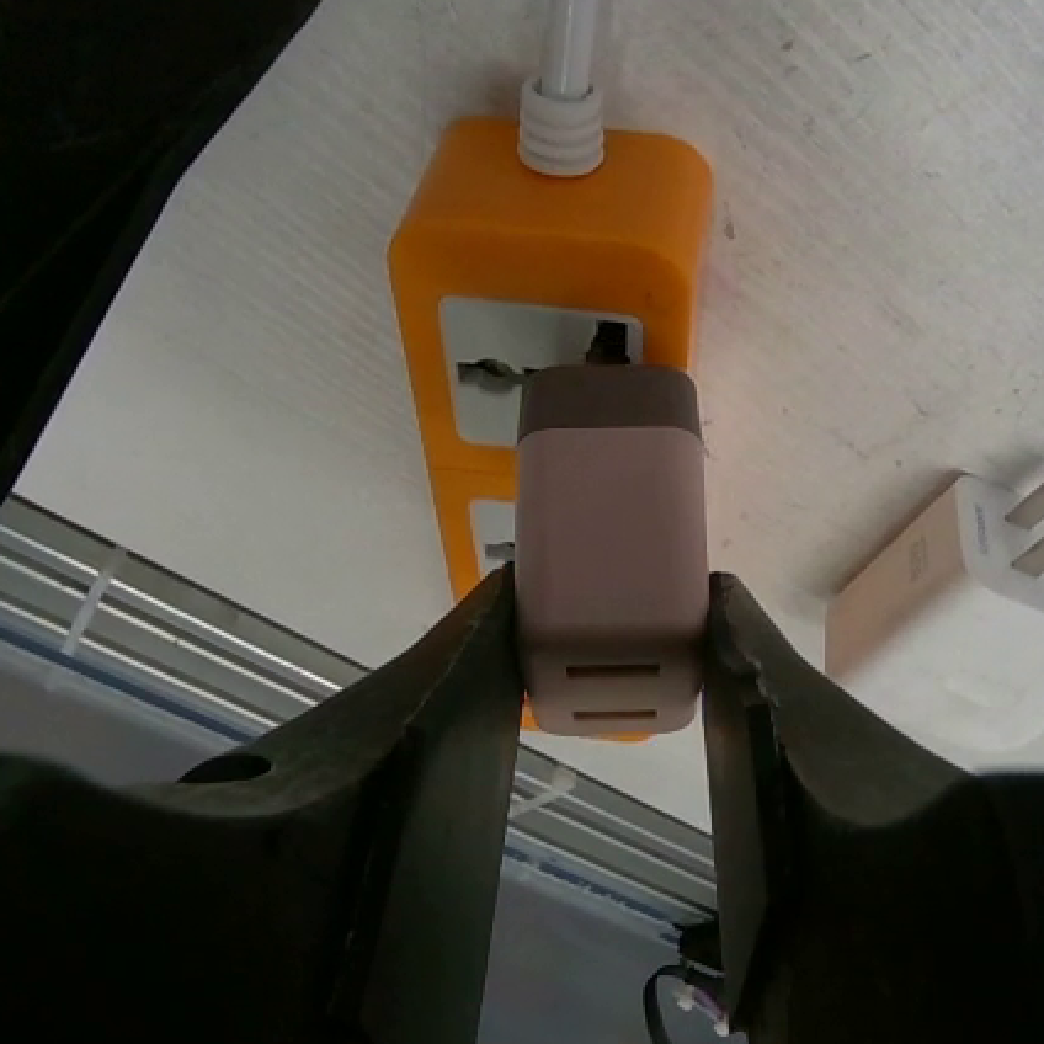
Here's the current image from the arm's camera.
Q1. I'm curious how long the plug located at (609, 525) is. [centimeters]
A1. 5.7

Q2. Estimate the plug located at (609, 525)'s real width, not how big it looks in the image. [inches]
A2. 1.0

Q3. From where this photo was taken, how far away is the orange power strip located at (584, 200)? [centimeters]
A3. 14.9

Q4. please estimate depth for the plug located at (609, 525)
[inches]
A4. 5.1

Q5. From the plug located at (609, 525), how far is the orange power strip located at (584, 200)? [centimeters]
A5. 5.4

